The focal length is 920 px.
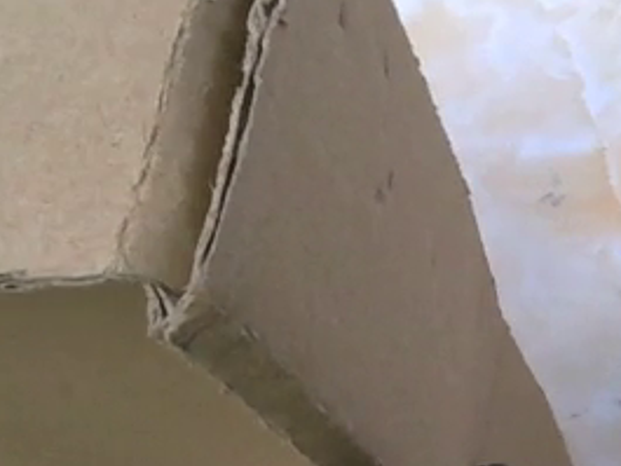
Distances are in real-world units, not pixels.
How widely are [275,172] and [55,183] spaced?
0.018 meters

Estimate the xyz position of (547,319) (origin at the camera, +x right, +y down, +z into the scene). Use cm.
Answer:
(6.5, 2.4, 24.9)

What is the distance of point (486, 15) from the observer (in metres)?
0.308

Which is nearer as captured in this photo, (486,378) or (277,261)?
(277,261)

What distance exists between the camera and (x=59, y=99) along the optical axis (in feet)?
0.291

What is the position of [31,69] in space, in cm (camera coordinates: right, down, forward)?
(-2.5, -1.5, 9.4)

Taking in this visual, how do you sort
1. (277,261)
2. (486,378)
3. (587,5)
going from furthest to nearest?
(587,5) → (486,378) → (277,261)

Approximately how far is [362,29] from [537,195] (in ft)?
0.572

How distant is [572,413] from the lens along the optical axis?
0.766ft

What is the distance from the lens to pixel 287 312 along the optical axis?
80 millimetres

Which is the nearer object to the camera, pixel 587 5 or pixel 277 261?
pixel 277 261

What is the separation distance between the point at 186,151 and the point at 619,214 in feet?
0.654

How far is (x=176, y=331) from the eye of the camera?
0.071 meters

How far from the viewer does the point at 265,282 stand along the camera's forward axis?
78 mm

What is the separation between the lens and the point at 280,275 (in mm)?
80

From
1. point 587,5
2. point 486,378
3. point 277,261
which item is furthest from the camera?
point 587,5

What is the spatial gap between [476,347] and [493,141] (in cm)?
15.2

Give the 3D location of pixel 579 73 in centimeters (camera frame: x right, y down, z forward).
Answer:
(8.2, -4.9, 28.1)

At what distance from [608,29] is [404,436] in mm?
218

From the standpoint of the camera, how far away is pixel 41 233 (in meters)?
0.079

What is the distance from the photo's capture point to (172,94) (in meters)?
0.082

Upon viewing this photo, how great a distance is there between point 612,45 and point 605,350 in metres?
0.100
